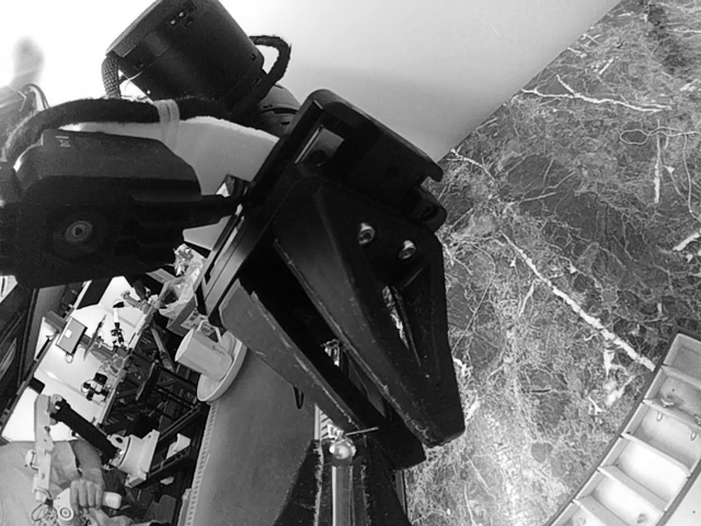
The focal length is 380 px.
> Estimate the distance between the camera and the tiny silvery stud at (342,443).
roughly 8.6 centimeters
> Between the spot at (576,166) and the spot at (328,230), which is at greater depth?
the spot at (576,166)
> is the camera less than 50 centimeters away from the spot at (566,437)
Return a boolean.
true
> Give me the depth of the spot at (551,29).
roughly 48.0 centimeters
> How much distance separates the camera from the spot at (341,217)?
roughly 11.1 centimeters
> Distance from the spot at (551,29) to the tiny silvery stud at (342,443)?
roughly 69.0 centimeters
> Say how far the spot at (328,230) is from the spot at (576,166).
roughly 37.2 centimeters
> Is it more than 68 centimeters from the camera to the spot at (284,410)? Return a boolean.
false
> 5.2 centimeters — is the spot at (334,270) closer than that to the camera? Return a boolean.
false
